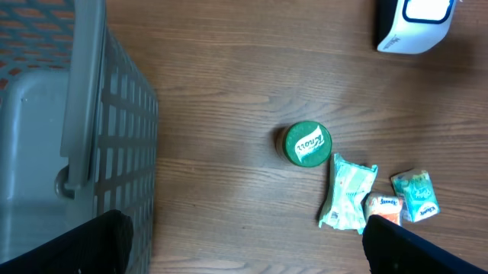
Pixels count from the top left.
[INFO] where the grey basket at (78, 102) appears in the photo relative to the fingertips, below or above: Above
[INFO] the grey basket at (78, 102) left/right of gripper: Left
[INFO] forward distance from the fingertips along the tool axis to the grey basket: 7.2 centimetres
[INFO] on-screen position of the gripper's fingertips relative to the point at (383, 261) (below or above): Above
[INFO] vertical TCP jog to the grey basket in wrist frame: Up: 2.6 centimetres
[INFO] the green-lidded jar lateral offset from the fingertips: Right: 8.0 centimetres
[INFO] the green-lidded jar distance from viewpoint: 33.6 centimetres
